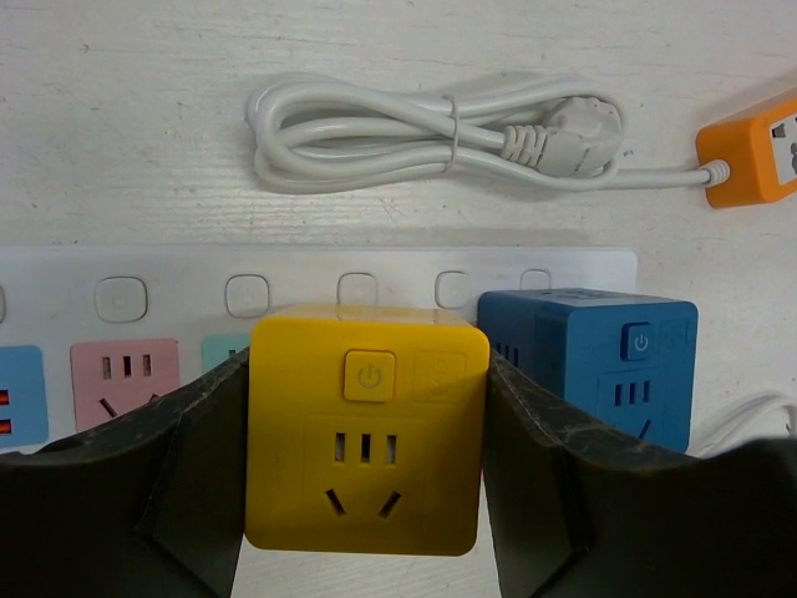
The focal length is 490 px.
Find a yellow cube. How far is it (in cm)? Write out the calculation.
Pixel: (366, 395)
Endpoints: (249, 425), (480, 433)
Size in pixels = sqrt((480 - 249)^2 + (433 - 425)^2) = 231 px
Real size ≈ 5.6 cm
Depth = focal length * real size / size in pixels = 490 * 5.6 / 231 = 11.9 cm
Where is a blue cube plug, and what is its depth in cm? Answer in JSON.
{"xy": [613, 354], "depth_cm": 16.4}
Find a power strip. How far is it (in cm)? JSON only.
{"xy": [103, 318], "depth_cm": 16.5}
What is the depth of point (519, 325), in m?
0.18
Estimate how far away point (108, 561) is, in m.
0.07
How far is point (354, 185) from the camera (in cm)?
20.6
